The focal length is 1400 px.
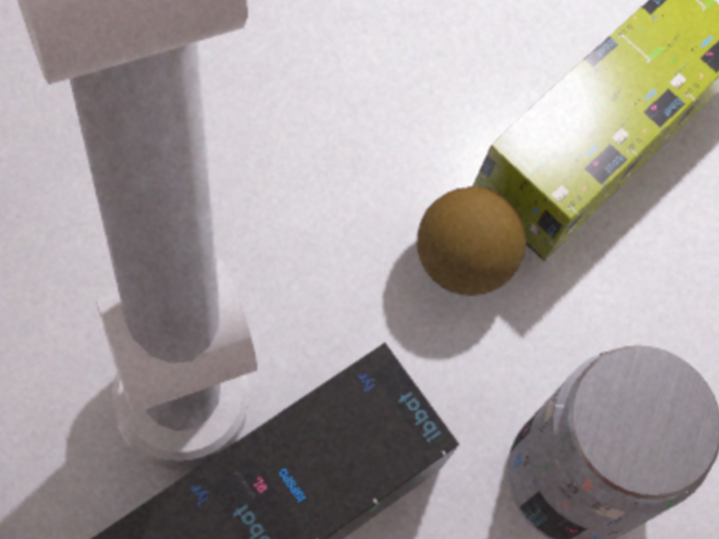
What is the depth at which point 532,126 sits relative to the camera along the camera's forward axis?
2.743ft

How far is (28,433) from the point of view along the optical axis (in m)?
0.819

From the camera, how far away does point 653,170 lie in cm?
91.7

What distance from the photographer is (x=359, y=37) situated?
92.8cm

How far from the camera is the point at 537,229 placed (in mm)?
860
